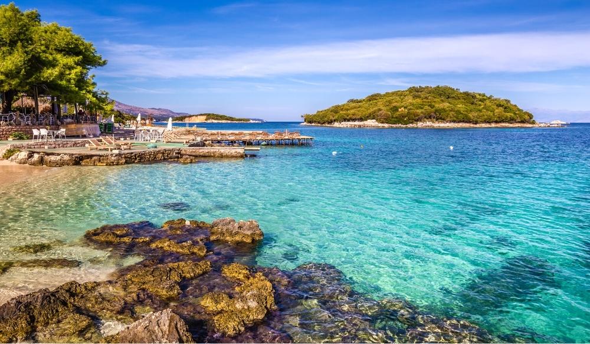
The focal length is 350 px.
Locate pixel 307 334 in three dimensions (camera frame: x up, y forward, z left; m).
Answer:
(-2.56, 5.56, -0.19)

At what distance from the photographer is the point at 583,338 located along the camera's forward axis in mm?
5742

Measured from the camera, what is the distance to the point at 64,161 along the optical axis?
901 inches

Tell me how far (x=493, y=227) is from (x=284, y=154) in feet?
82.3

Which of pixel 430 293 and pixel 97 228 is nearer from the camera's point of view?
pixel 430 293

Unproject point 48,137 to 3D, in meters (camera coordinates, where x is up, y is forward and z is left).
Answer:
(2.74, 27.69, 19.41)

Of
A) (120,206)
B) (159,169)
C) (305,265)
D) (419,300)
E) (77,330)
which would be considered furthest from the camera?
(159,169)

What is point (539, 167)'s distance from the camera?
26.1 meters

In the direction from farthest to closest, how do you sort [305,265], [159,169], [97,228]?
[159,169] > [97,228] > [305,265]

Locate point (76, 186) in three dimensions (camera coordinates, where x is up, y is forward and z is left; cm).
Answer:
(-68, 1683, 1041)

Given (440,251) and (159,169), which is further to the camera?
(159,169)

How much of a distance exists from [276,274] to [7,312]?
4.59 m

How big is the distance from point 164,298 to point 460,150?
42.1m

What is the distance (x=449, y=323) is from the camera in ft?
19.6

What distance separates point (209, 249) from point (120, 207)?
6.14 meters

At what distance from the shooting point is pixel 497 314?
20.9 ft

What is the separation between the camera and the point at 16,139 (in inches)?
1052

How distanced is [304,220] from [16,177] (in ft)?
51.4

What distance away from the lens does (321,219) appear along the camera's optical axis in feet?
40.2

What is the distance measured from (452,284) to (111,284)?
7.00m

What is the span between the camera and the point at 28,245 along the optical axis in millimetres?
8938

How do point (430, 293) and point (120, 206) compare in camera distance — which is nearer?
point (430, 293)

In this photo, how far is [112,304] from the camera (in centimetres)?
604
